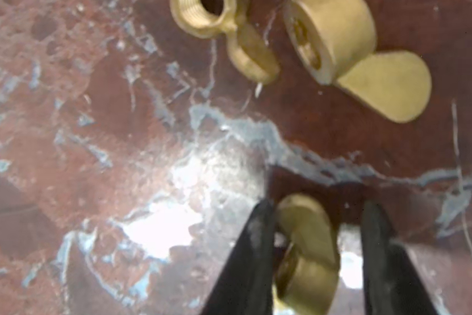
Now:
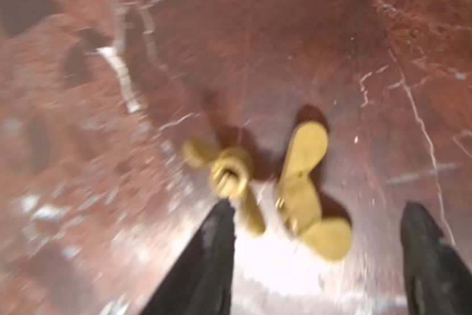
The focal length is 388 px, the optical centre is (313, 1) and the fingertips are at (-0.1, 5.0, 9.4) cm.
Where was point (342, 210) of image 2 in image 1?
[409, 40]
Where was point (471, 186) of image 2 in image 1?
out of view
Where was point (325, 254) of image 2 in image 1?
[387, 108]
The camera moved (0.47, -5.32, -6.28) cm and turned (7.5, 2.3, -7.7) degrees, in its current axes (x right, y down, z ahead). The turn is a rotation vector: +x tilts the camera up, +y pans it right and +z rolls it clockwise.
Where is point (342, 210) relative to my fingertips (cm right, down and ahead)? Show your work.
Same point in image 1: (409, 40)
Lens distortion: small, but non-square pixels can throw off triangulation
Depth by eye ≈ 14.9 cm
Right of the camera ≈ 1.1 cm
Down from the camera ≈ 7.5 cm
From the fingertips = (right, down, depth) - fingertips = (1.1, 7.5, 14.9) - (-0.1, 5.0, 9.4) = (1.2, 2.5, 5.5) cm
Between the fingers? no
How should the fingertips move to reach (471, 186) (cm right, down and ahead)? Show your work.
Same point in image 1: out of view, so can't triangulate
Depth by eye ≈ 14.6 cm
Right of the camera ≈ 6.0 cm
Down from the camera ≈ 6.5 cm
From the fingertips = (right, down, depth) - fingertips = (6.0, 6.5, 14.6) - (-0.1, 5.0, 9.4) = (6.1, 1.5, 5.2) cm
Between the fingers? no
